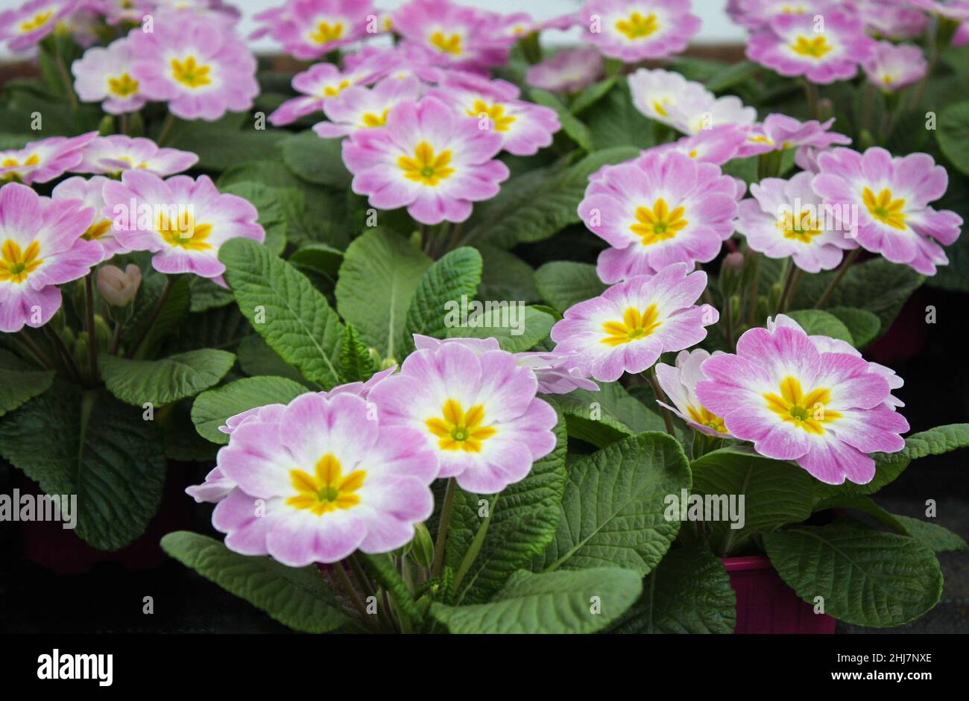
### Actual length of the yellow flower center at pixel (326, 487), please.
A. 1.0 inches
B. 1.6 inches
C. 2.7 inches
A.

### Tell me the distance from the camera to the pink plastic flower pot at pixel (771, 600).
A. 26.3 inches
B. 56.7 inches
A.

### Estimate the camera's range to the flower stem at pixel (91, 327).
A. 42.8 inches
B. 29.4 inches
B.

